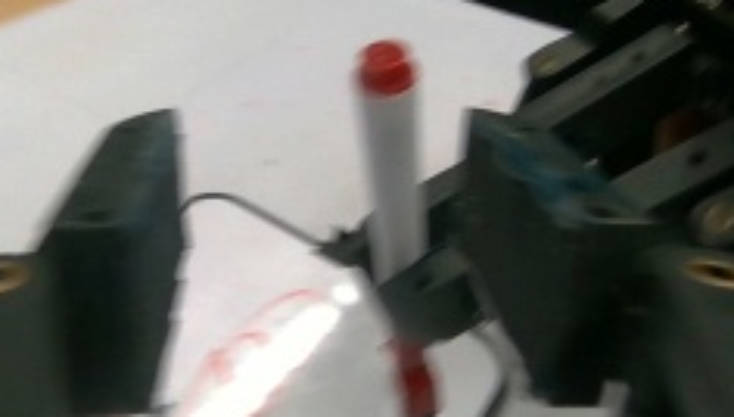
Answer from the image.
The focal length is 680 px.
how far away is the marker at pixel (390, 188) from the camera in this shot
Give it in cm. 13.5 centimetres
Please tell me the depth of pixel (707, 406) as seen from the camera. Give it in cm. 6.5 centimetres
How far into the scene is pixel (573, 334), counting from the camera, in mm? 86 millimetres
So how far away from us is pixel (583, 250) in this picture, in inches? 3.2 inches
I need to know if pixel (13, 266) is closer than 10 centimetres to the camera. yep
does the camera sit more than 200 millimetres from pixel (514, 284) nope
